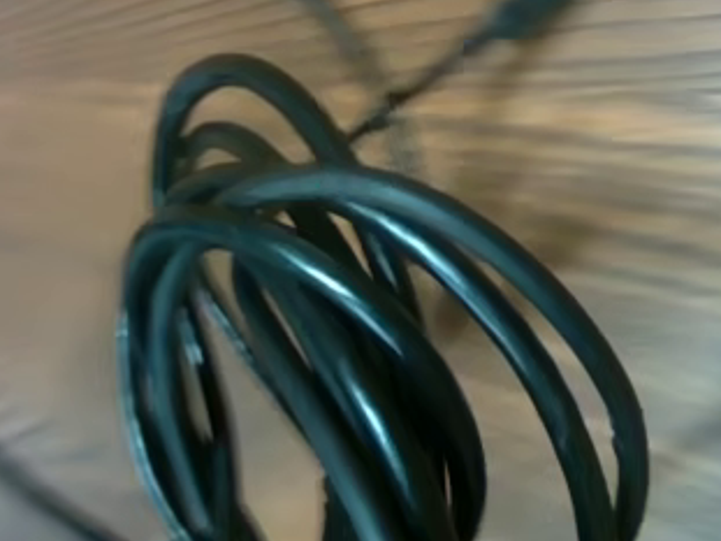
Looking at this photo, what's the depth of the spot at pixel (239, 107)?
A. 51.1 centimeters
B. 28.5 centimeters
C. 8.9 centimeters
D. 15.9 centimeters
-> B
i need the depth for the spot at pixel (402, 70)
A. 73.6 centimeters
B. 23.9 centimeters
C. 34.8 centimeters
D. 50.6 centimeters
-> B
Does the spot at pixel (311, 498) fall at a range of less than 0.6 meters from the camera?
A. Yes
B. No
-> A
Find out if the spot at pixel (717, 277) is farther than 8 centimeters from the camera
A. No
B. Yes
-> B
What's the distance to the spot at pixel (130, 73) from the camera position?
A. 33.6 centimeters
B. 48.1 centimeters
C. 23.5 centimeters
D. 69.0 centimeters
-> A
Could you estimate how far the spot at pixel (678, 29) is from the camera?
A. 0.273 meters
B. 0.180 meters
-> B
